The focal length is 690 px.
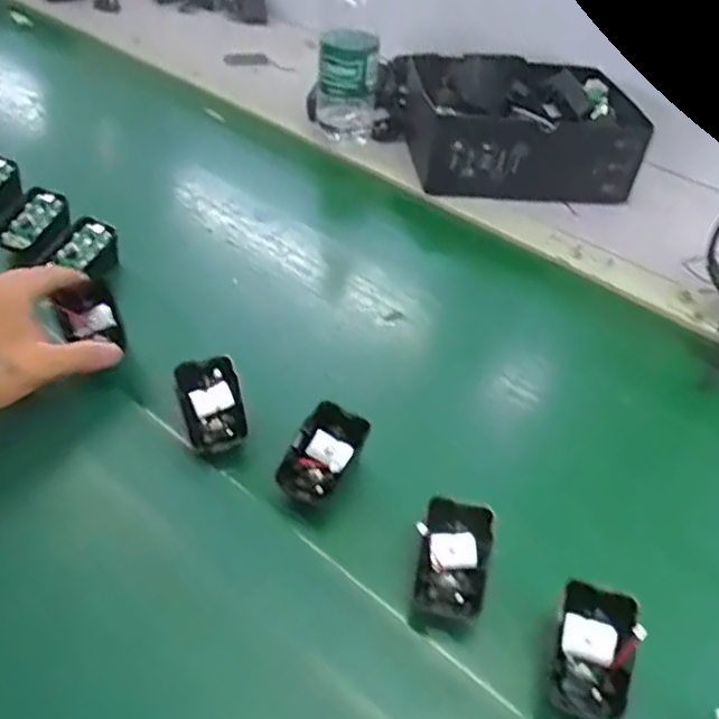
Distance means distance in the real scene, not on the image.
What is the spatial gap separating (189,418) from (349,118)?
48.3 centimetres

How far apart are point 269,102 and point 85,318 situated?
2.192ft

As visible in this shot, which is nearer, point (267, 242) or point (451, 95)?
point (267, 242)

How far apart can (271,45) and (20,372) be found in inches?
35.69

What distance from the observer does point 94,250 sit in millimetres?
611

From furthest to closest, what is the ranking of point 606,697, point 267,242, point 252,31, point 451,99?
1. point 252,31
2. point 451,99
3. point 267,242
4. point 606,697

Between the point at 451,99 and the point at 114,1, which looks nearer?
the point at 451,99

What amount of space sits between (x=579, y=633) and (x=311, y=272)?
39.0 centimetres

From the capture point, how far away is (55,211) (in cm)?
62.9

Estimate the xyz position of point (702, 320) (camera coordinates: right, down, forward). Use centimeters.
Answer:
(31.5, -3.5, 63.4)

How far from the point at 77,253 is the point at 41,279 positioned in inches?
4.93

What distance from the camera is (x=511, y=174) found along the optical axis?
0.745 metres

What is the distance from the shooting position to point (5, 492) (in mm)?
445

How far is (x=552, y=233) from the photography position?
713 mm

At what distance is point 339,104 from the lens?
0.812 m

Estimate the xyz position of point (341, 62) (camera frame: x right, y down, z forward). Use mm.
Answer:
(-21, -333, 772)

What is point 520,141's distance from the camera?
2.380 ft

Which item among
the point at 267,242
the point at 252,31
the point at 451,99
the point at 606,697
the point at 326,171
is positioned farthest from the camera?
the point at 252,31

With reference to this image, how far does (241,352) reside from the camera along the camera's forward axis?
2.786 feet

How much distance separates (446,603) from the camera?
16.33 inches

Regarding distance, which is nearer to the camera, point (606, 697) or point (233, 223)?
point (606, 697)

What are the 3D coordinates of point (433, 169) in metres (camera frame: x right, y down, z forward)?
(0.080, -0.204, 0.742)

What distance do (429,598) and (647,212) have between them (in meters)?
0.559
